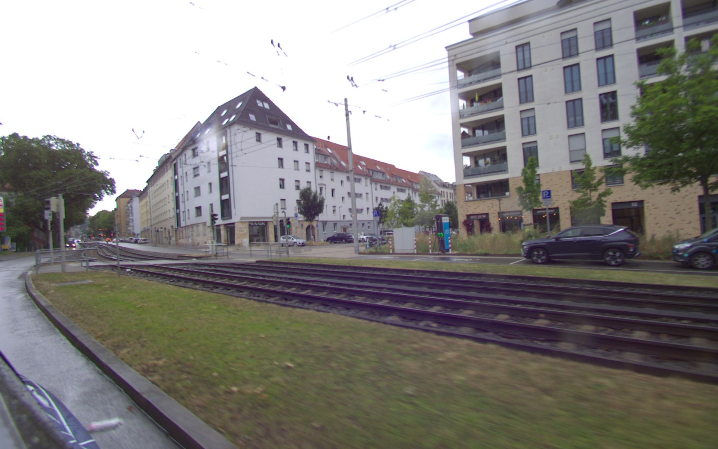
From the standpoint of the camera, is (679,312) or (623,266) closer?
(679,312)

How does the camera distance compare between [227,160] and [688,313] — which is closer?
[688,313]

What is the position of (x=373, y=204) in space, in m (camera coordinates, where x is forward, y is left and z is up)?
(79.93, -2.94, 4.23)

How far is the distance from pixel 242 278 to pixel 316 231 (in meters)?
43.8

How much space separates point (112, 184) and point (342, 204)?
1916 inches

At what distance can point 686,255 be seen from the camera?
13384mm

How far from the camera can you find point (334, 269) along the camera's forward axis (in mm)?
15704

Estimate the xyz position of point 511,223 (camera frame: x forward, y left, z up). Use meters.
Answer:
(36.31, -14.64, 0.05)

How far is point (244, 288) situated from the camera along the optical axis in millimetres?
12014

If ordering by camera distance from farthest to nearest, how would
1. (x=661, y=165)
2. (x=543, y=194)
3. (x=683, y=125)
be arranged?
(x=543, y=194) → (x=661, y=165) → (x=683, y=125)

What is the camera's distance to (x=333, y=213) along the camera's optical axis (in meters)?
66.9

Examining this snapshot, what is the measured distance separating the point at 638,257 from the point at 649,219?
62.8ft

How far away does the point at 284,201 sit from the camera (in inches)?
2229

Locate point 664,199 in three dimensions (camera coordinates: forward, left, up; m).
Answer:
(28.71, -23.04, 1.82)

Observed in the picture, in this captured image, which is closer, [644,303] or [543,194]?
[644,303]

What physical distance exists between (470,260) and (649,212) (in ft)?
60.6

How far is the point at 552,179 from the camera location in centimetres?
3254

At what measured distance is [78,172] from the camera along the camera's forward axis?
7100 cm

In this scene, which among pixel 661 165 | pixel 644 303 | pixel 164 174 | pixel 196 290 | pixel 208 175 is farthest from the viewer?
pixel 164 174

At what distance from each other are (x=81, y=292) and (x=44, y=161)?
241 feet

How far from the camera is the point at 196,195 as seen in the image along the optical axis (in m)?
59.9

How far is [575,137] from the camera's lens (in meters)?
31.7

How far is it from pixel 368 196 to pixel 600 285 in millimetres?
69622
